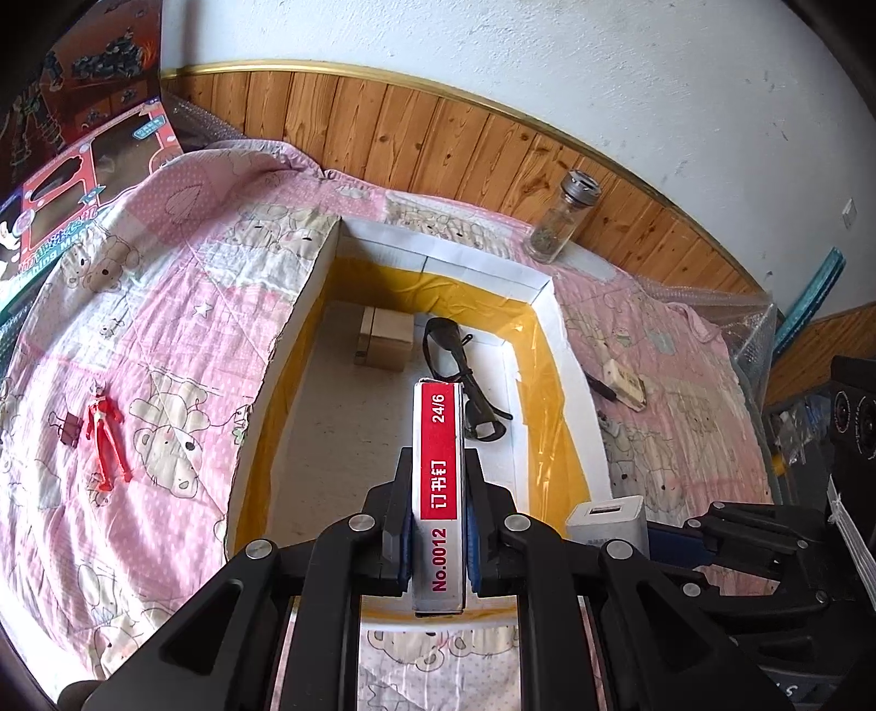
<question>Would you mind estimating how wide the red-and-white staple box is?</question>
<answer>1.4 cm</answer>
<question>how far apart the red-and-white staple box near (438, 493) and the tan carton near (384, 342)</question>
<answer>23.7 cm</answer>
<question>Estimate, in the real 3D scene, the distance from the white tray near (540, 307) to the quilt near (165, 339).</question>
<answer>41.0 cm</answer>
